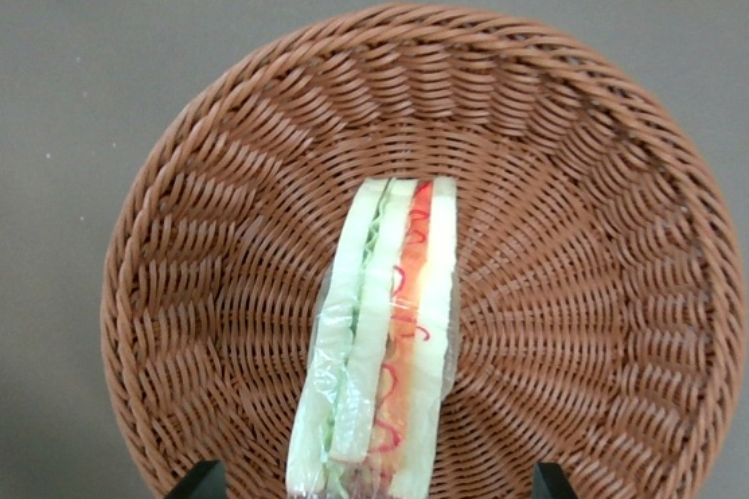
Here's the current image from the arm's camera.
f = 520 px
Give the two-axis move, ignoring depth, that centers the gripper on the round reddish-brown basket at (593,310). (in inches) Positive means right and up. (+4.1, +1.2)
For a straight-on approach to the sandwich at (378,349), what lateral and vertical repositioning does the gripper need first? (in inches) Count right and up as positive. (-0.1, +1.2)
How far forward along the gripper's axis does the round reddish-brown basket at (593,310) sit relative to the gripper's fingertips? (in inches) 4.6
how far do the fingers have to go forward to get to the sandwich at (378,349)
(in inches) 1.4
